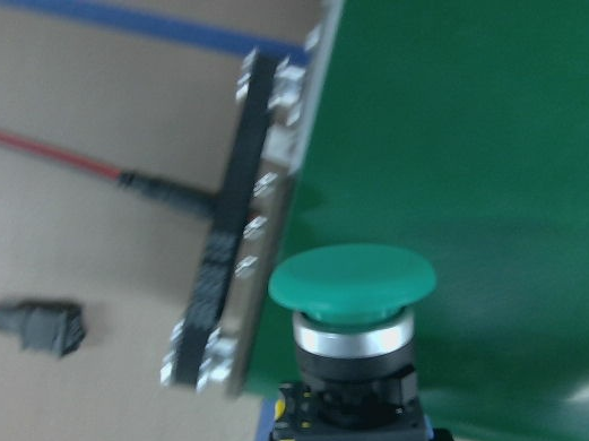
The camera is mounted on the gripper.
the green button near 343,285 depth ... 137 mm
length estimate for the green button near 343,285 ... 46 mm
